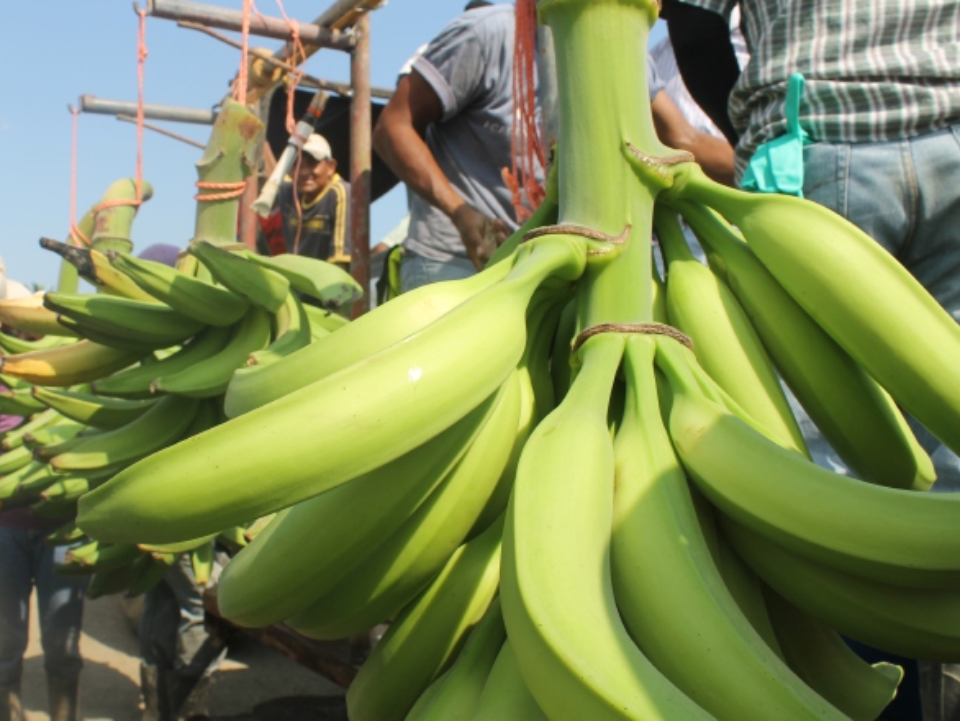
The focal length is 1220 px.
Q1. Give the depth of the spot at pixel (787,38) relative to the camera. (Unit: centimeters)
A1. Estimated at 169.1 cm.

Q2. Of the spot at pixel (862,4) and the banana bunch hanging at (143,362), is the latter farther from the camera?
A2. Yes

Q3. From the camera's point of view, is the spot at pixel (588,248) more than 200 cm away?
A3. No

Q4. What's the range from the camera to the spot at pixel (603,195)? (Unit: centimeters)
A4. Maybe 126.3 cm.

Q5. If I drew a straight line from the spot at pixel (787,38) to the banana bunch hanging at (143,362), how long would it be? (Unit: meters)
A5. 1.072 m or so.

